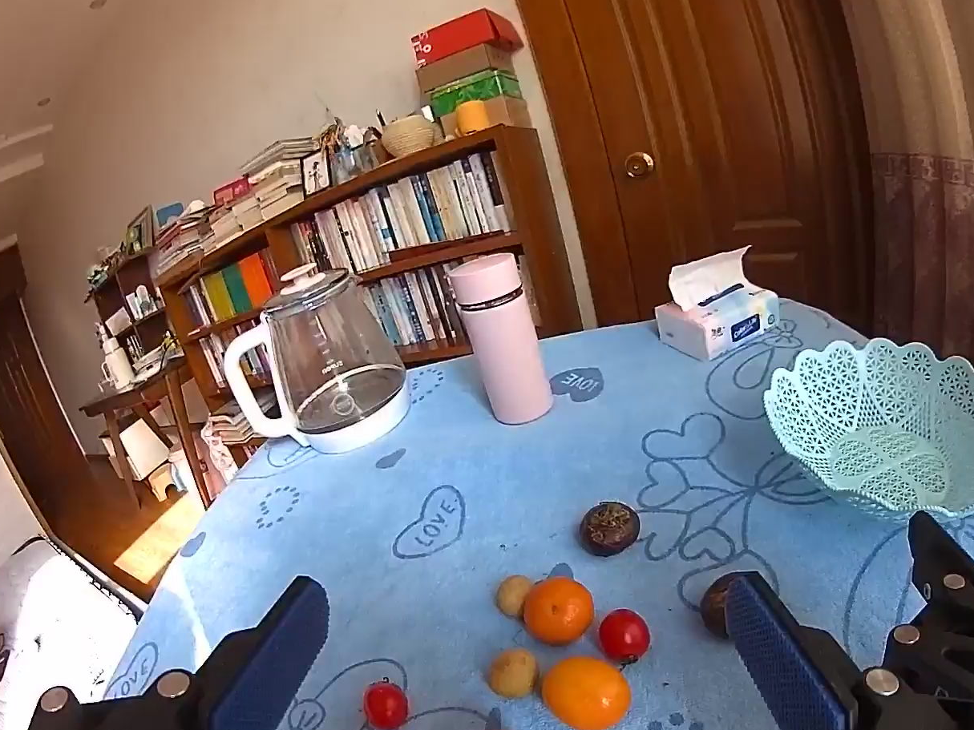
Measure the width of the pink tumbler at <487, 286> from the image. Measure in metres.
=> 0.062 m
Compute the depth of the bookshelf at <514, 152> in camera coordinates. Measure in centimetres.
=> 99.8 cm
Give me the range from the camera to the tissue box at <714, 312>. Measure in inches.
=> 19.8 in
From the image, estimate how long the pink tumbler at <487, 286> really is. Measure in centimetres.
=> 16.7 cm
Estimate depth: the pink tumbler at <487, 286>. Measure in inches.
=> 16.9 in
